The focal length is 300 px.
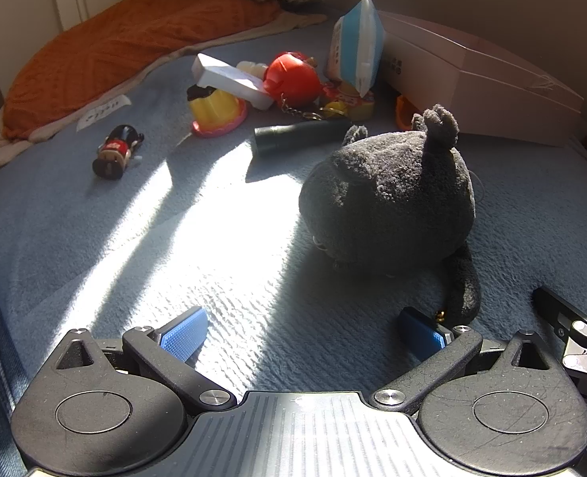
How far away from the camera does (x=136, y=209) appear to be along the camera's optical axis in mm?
179

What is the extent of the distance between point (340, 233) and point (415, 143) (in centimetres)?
4.3

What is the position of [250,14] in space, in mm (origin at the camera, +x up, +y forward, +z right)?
(415, 425, -84)

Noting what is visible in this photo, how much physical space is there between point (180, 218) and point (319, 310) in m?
0.101

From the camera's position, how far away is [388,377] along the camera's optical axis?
103 millimetres

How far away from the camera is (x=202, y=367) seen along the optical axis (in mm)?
112

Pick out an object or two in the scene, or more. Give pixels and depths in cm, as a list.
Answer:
- blue blanket (142,223): 17.0 cm

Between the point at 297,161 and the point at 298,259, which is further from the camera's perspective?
the point at 297,161

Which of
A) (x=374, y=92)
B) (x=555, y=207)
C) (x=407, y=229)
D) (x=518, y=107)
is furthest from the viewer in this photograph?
(x=374, y=92)

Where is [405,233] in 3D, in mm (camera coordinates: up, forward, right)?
(2, 97, 39)

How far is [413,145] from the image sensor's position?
9.7cm

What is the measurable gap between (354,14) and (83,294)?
0.269 metres

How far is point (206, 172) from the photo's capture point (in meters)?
0.197

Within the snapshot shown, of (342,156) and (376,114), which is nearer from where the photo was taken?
(342,156)

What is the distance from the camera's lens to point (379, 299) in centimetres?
12.8

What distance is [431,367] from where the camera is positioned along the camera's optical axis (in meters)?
0.069

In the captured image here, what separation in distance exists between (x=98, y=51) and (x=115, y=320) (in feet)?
1.624

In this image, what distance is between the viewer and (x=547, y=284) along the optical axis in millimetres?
112
